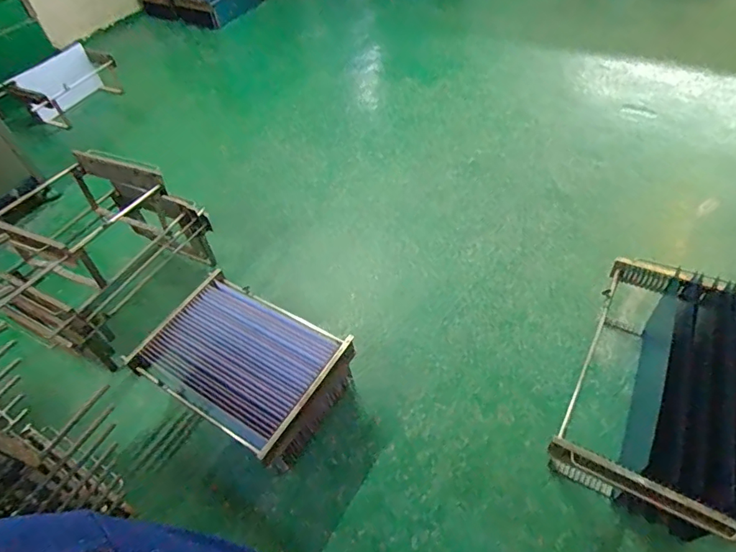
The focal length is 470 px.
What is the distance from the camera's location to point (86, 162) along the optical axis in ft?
5.788

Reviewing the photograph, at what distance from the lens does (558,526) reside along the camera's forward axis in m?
1.259

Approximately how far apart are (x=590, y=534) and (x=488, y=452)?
0.317 m

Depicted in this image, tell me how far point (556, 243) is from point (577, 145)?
694 mm

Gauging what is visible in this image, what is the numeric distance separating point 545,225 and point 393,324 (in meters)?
0.829

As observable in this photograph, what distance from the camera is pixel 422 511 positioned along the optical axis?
1312mm

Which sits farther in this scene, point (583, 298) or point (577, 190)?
point (577, 190)

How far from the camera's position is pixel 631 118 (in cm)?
242.1

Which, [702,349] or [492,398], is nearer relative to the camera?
[702,349]

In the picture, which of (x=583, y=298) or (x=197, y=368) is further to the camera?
(x=583, y=298)

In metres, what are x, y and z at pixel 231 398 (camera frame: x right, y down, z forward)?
(-0.428, 0.385, 1.483)

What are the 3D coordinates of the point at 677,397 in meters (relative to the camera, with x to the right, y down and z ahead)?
(0.754, 0.296, 1.150)

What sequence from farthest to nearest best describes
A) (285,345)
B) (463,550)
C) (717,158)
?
1. (717,158)
2. (285,345)
3. (463,550)

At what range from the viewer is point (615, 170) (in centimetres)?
220.5

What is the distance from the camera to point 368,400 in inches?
60.55

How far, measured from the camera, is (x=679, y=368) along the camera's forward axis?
120.9 cm

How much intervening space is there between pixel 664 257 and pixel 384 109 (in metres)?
1.610

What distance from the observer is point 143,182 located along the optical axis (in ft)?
5.623

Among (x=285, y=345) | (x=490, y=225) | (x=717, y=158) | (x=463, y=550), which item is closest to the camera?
(x=463, y=550)

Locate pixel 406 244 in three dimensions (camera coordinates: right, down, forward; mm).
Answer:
(162, -131, 1970)

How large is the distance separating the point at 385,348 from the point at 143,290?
0.992 metres

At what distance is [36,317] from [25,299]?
63 mm

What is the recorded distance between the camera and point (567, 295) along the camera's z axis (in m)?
1.737
